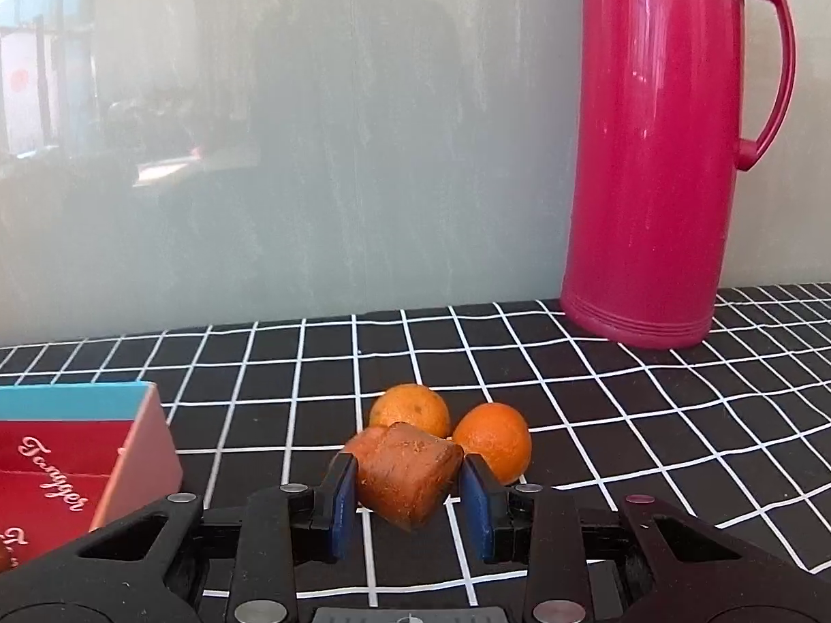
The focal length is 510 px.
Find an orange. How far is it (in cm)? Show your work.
Position in the image: (492, 431)
Edge pixels: (468, 412), (529, 463)
Size in the image = sqrt((529 - 468)^2 + (463 - 412)^2) = 80 px
Physical size: about 3.7 cm
Depth = focal length * physical size / size in the image = 510 * 3.7 / 80 = 23.6 cm
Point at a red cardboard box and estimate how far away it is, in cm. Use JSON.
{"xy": [56, 461], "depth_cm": 22.2}
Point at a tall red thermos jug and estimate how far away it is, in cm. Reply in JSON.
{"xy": [662, 151], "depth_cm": 29.6}
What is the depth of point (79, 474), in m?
0.226
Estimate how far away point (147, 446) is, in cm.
19.1
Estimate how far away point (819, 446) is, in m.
0.237
